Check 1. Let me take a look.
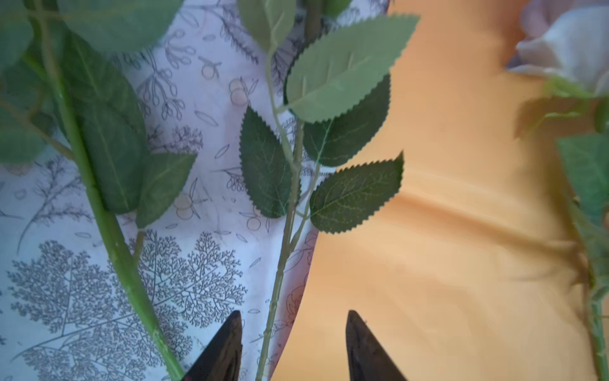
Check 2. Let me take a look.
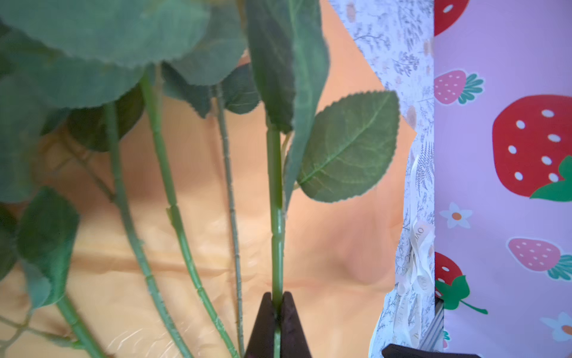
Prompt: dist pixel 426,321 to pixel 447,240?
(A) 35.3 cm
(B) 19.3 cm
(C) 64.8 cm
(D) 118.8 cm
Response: (B) 19.3 cm

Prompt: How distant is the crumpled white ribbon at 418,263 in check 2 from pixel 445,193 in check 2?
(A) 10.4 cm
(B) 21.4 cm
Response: (B) 21.4 cm

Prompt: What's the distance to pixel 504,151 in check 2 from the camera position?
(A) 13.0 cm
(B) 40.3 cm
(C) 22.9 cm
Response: (B) 40.3 cm

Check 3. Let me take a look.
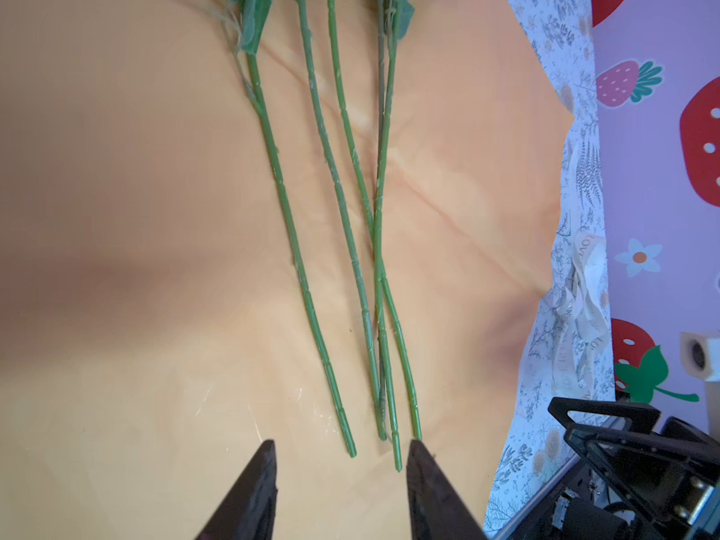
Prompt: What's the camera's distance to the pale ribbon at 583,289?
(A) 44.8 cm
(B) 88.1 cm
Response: (A) 44.8 cm

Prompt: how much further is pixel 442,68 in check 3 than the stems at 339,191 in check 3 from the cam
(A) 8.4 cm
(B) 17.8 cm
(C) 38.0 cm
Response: (A) 8.4 cm

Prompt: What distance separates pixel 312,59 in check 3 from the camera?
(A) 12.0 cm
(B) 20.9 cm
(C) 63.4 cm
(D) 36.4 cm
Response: (B) 20.9 cm

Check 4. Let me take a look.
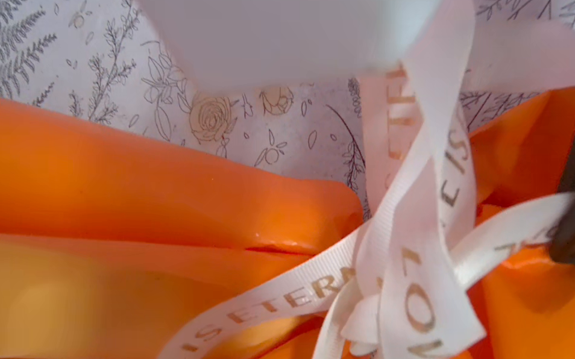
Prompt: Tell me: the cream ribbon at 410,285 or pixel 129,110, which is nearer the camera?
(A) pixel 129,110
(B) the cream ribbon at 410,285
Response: (B) the cream ribbon at 410,285

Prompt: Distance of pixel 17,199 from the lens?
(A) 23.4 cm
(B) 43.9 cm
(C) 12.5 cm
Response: (C) 12.5 cm

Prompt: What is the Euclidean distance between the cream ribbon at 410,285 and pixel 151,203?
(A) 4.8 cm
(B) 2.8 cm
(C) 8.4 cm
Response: (C) 8.4 cm

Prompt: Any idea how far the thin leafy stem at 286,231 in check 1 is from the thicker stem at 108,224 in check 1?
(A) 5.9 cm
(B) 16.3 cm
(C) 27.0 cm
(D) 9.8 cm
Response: (D) 9.8 cm

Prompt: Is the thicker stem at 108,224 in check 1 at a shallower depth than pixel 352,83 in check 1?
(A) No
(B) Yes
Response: (A) No

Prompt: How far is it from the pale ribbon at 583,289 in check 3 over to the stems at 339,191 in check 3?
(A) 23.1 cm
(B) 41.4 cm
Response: (B) 41.4 cm

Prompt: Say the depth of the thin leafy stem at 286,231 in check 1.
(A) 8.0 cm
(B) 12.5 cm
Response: (B) 12.5 cm

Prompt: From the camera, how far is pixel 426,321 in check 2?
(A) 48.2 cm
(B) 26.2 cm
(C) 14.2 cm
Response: (A) 48.2 cm

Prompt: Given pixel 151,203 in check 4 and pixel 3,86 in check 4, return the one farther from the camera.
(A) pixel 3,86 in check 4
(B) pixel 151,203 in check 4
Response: (A) pixel 3,86 in check 4

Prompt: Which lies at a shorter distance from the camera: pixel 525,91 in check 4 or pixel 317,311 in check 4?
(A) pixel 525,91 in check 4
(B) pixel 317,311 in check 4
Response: (B) pixel 317,311 in check 4

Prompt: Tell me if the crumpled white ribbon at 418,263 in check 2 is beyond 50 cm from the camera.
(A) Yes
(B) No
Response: (B) No

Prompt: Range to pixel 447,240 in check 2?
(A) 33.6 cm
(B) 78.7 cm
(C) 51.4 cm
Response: (C) 51.4 cm

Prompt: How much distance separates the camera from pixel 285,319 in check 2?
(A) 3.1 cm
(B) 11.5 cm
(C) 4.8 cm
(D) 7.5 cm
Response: (D) 7.5 cm

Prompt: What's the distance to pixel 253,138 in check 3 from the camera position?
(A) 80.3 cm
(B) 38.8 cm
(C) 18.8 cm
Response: (C) 18.8 cm

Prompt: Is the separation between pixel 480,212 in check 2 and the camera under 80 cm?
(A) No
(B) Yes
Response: (B) Yes

